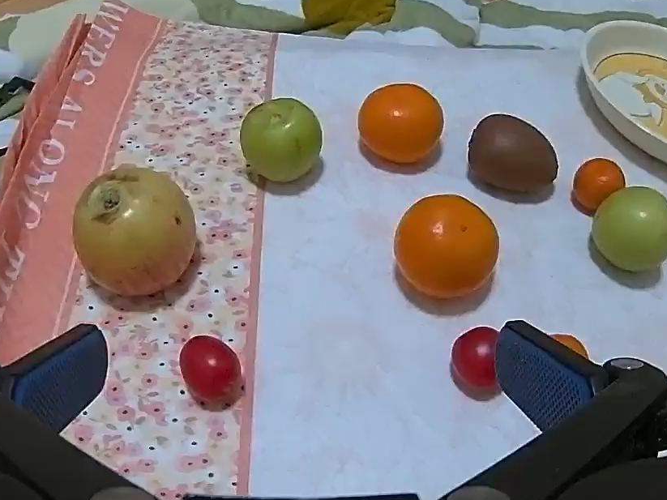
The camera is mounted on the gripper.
Q1. If I'm facing the camera, should I look to my right or left of the kiwi @ (x=509, y=155) to find the small green apple @ (x=280, y=133)?
A1. Right

Q2. If the arm must approach the kiwi @ (x=509, y=155) from the side without crossing over the small green apple @ (x=280, y=133) in the image, should it come from the right or left?
A2. Right

